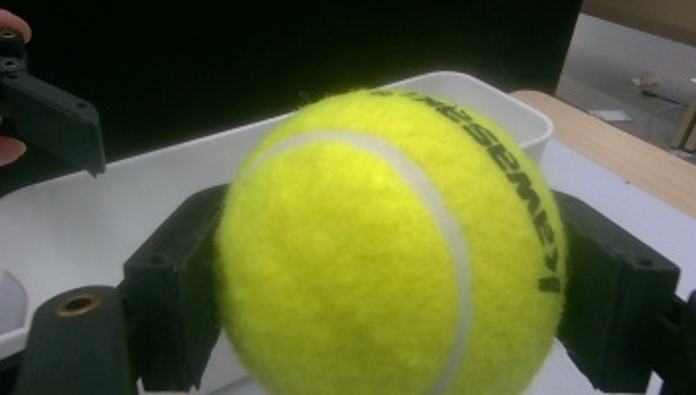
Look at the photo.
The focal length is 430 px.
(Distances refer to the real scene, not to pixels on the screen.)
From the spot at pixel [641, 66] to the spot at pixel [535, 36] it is 121.7 cm.
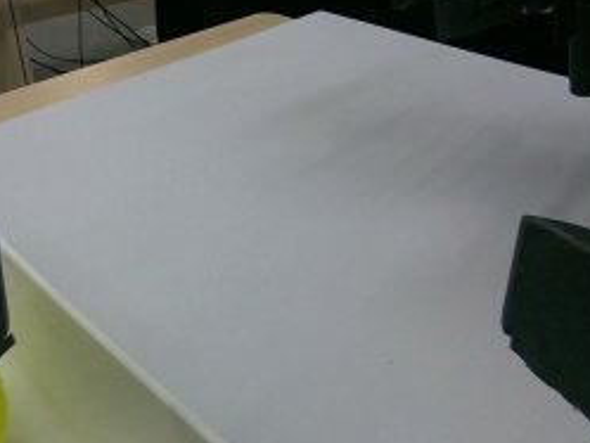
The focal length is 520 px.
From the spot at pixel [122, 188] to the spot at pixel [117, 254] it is 7.0 cm.
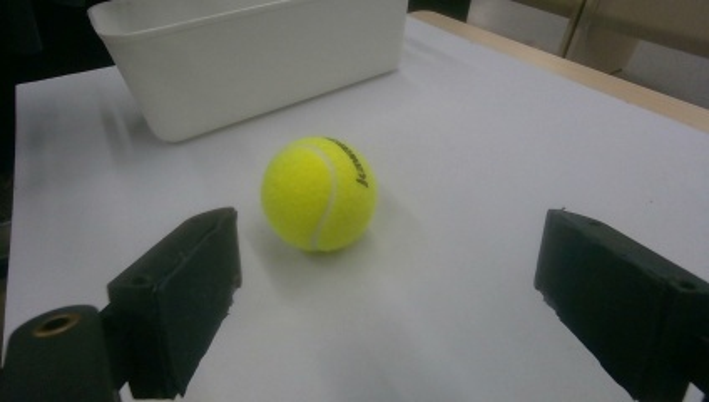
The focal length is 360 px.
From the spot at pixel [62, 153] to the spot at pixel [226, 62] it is 16.4 cm.
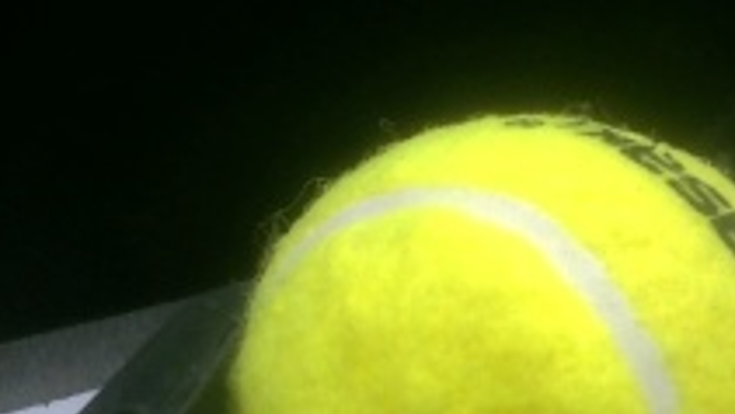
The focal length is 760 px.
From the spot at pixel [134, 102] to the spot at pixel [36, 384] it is 55.9 cm.
